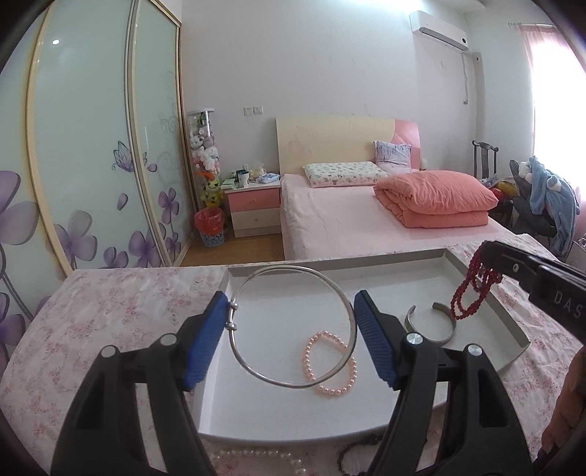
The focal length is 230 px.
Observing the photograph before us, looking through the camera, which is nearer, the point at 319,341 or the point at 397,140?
the point at 319,341

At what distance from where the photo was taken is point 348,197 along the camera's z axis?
1470 millimetres

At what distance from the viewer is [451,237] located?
961 millimetres

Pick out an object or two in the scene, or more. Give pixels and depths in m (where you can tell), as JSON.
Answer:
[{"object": "pink pearl bracelet", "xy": [343, 389]}, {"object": "pink floral cloth", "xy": [110, 311], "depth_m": 0.242}, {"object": "silver cuff", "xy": [445, 331], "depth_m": 0.195}, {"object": "dark bead string", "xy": [355, 452]}, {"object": "large silver hoop bangle", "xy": [348, 315]}, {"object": "grey tray", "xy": [330, 262], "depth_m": 0.285}]

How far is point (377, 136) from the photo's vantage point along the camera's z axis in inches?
75.61

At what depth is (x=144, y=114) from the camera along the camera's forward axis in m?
1.103

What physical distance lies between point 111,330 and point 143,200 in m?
1.276

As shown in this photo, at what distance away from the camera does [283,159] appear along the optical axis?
1.957 metres

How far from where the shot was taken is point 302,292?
0.909 feet

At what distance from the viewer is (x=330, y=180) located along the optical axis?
1649 millimetres

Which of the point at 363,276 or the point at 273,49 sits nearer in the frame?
the point at 363,276

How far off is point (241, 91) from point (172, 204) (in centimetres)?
118.1

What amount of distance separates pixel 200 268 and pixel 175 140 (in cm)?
180.8

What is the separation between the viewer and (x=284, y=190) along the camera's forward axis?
5.707 feet

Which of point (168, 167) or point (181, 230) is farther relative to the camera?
point (181, 230)

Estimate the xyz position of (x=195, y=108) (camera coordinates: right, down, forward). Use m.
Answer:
(-0.908, -1.225, 1.710)

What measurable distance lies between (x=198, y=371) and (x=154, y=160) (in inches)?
65.32

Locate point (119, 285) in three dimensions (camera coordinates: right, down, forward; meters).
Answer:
(-0.296, 0.080, 0.298)
